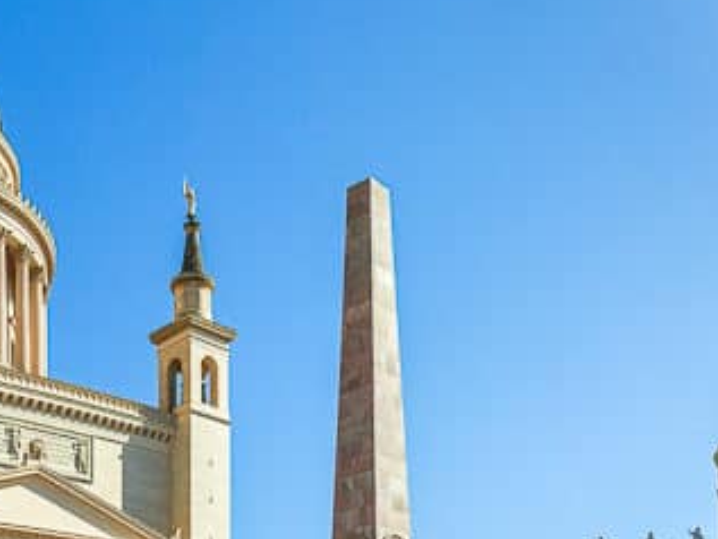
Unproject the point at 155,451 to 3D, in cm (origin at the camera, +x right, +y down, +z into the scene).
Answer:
(-703, 639, 7632)

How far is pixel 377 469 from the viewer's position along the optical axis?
38.6m

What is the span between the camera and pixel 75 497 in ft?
221

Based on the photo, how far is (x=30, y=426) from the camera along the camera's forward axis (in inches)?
2849

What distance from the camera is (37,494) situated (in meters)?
66.2

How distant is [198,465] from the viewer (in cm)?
7645

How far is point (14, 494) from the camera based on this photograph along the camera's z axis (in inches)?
2572

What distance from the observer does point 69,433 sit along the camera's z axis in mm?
73301

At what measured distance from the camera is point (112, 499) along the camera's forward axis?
243 ft

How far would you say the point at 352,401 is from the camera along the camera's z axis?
39488 mm
